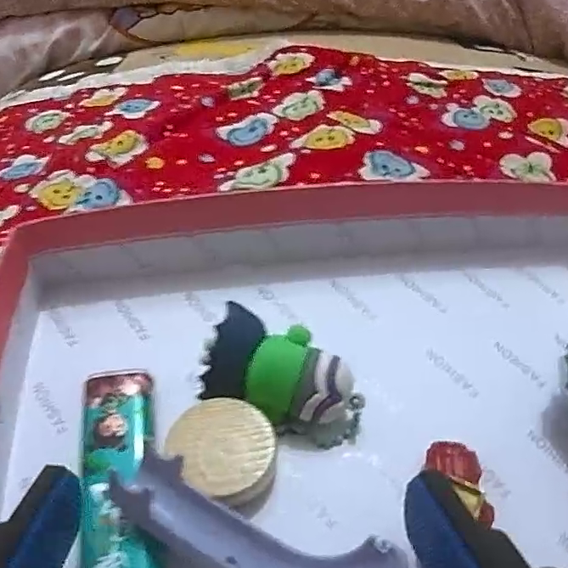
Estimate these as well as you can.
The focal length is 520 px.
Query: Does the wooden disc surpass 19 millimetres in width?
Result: yes
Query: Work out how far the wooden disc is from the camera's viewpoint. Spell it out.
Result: one hundred forty-one millimetres
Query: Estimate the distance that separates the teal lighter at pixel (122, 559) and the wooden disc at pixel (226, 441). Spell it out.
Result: forty-three millimetres
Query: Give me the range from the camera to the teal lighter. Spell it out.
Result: one hundred twenty-four millimetres
